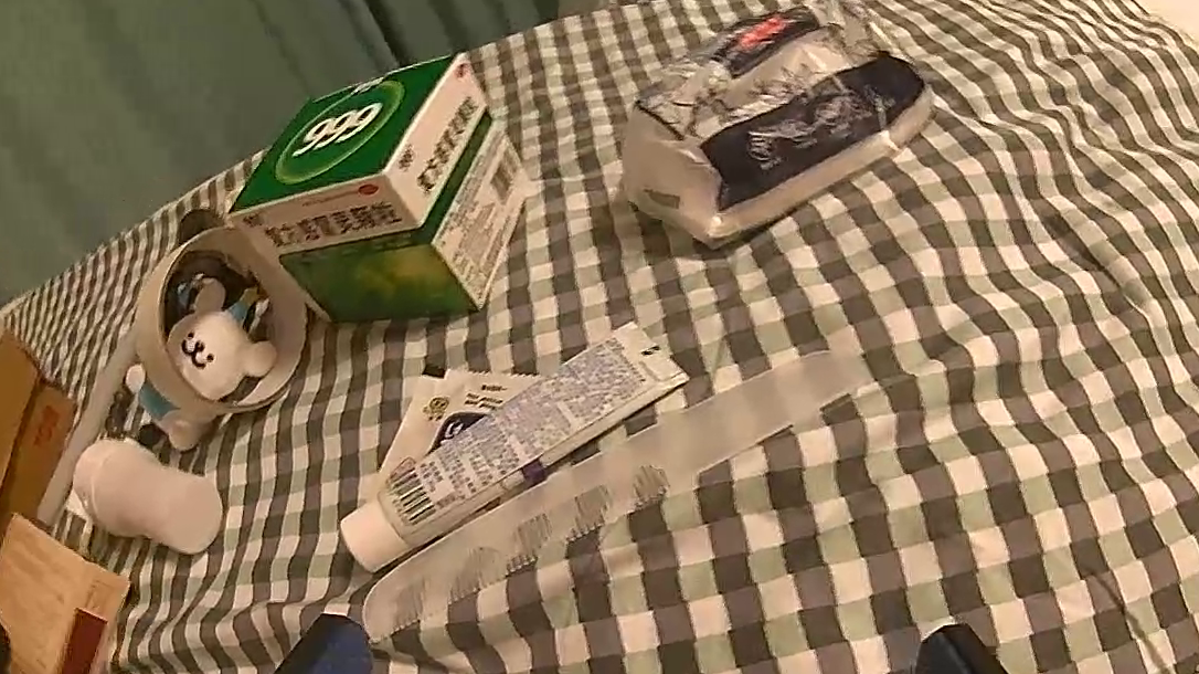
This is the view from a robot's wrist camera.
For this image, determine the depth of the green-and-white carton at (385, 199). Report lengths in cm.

about 20.6cm

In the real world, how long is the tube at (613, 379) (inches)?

about 4.5in

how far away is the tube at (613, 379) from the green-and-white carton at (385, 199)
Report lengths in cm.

about 9.8cm

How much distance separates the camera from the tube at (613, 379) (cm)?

about 20.7cm

